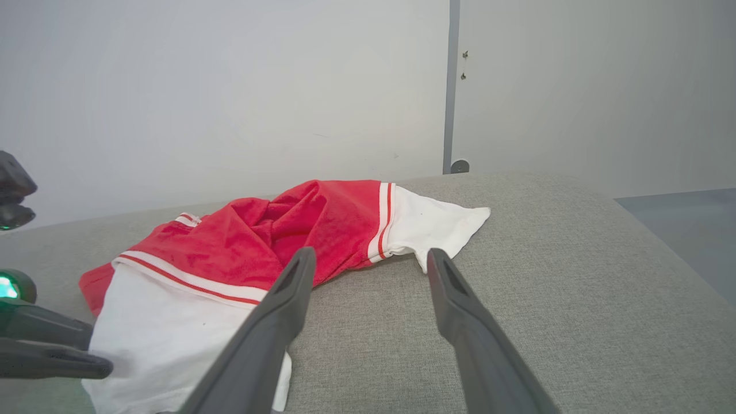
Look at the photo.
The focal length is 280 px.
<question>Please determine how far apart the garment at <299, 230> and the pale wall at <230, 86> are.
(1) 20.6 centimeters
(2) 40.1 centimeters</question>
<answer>2</answer>
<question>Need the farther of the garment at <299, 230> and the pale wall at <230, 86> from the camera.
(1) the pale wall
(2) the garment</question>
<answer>1</answer>
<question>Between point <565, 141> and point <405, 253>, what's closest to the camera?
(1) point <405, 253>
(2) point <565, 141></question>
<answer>1</answer>
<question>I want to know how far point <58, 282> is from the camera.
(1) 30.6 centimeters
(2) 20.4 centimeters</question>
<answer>1</answer>
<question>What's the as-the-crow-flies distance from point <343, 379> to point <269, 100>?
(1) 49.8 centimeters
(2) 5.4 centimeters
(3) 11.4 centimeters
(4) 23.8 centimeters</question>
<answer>1</answer>
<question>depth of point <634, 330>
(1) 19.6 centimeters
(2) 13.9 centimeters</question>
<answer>1</answer>
